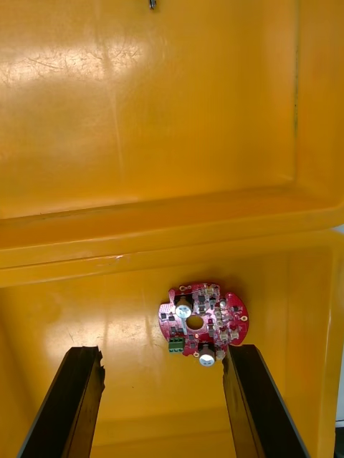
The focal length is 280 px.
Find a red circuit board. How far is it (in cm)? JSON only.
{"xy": [222, 320], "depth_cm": 28.3}
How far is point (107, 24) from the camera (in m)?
0.211
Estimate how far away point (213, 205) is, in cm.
23.0
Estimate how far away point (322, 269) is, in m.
0.224
